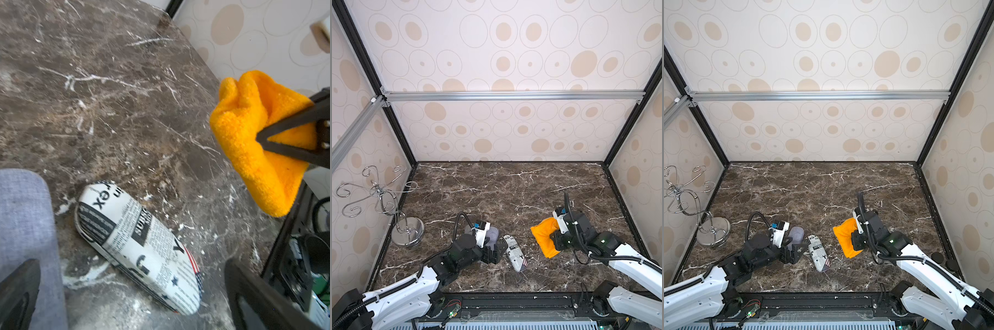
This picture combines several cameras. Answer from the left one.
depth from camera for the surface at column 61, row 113 approx. 22.5 cm
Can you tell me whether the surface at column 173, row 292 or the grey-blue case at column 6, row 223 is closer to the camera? the grey-blue case at column 6, row 223
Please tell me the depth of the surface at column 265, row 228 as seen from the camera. approx. 40.0 cm
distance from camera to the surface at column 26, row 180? approx. 13.9 cm
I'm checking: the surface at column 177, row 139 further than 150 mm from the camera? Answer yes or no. yes
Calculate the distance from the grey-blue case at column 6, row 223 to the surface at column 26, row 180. approx. 3.7 cm
